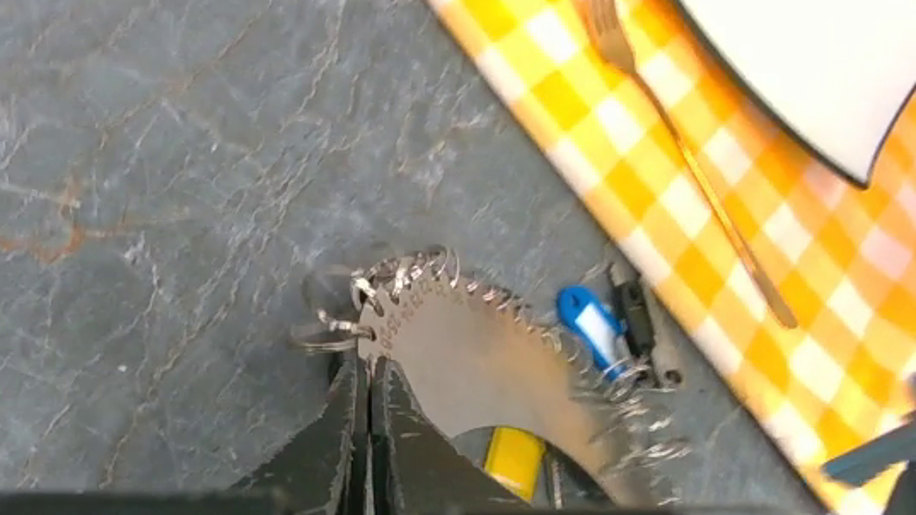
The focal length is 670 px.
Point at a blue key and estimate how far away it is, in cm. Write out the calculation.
Location: (591, 329)
Opposite edges: (565, 288), (627, 370)
Apparent size = sqrt((627 - 565)^2 + (370 - 288)^2) = 103 px
Physical size ≈ 4.4 cm
Depth = focal length * physical size / apparent size = 670 * 4.4 / 103 = 28.6 cm
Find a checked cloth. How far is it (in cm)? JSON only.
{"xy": [507, 19], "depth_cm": 30.7}
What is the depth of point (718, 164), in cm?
34.2
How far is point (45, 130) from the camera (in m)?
0.224
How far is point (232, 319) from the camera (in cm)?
23.0
